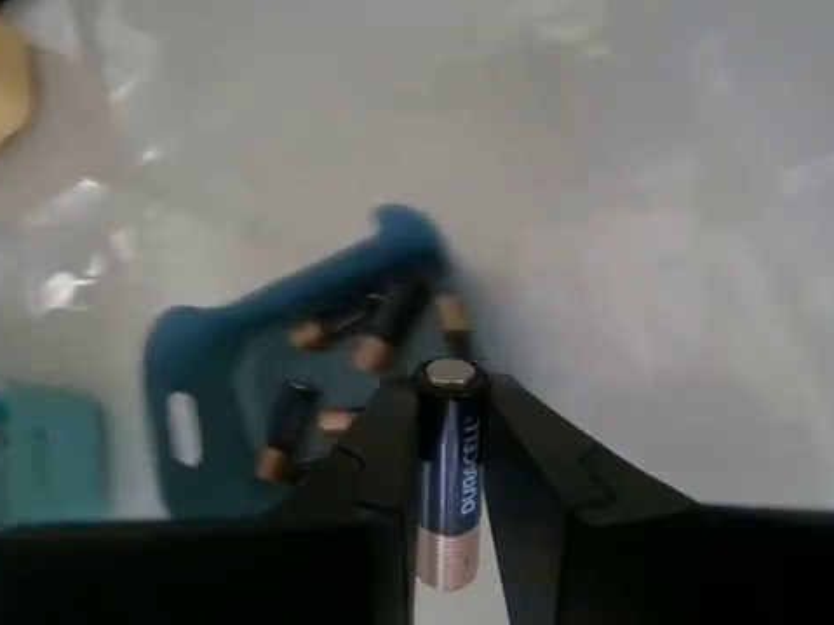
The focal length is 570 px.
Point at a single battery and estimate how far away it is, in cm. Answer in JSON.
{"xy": [448, 469], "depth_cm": 9.8}
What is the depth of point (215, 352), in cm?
28.5
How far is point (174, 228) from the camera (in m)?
0.347
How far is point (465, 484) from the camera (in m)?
0.099
